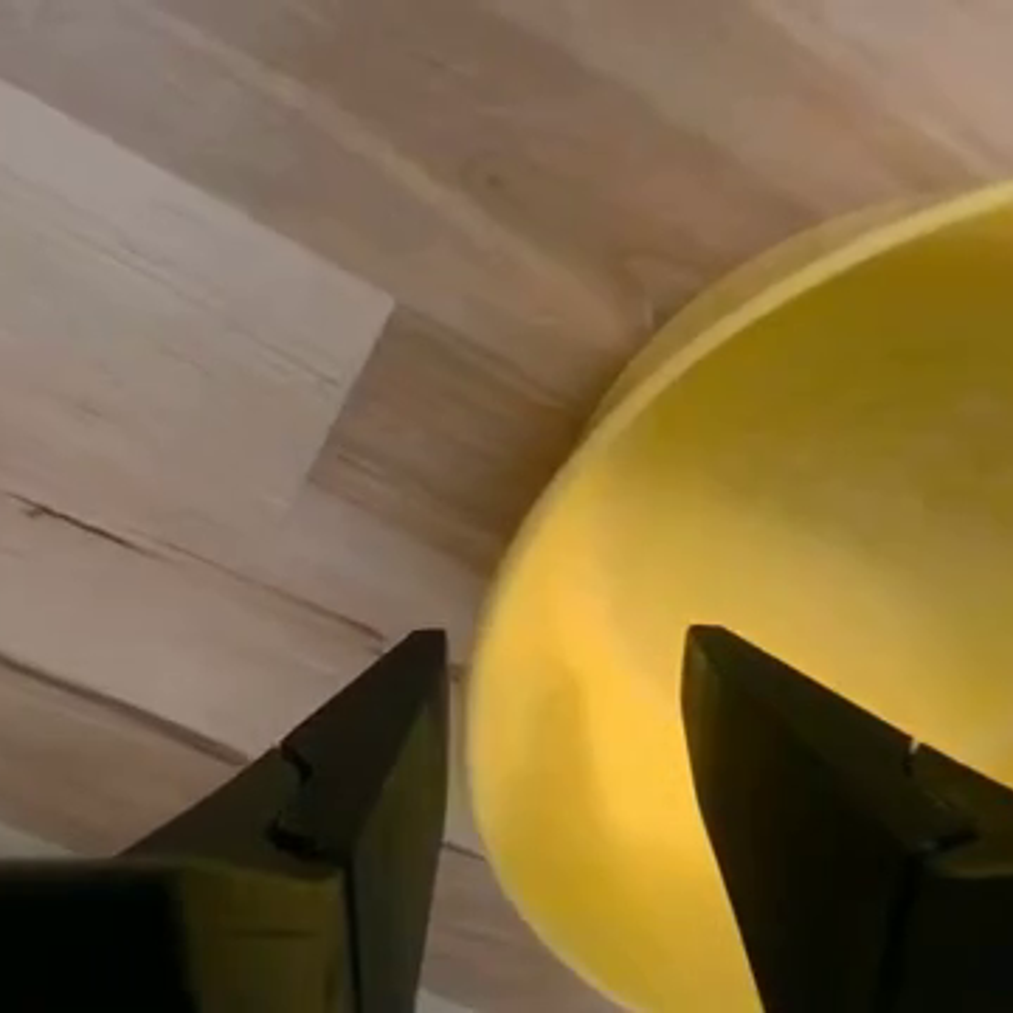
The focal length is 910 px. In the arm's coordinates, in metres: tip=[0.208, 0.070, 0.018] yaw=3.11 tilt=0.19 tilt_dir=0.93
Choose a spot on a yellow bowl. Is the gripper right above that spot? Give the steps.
Yellow bowl: pixel (975, 454)
Going straight down, the gripper lands at: (582, 535)
Offset right in the image ≈ 0.056 m
Offset up in the image ≈ 0.013 m
Image right, in the arm's axes = (cos(yaw), sin(yaw)) = (cos(3.11), sin(3.11)) = (-1.000, 0.032)
Image up, in the arm's axes = (-sin(yaw), cos(yaw)) = (-0.032, -1.000)
Move = offset right × image right + offset up × image up = 0.056 × (-1.000, 0.032) + 0.013 × (-0.032, -1.000) = (-0.056, -0.011) m
Goal = tip + move = (0.208, 0.070) + (-0.056, -0.011) = (0.152, 0.059) m
Distance to move = √((-0.056)² + (-0.011)²) = 0.057 m
Lined up (within 0.02 m)? 0.057 ≥ 0.02, so no
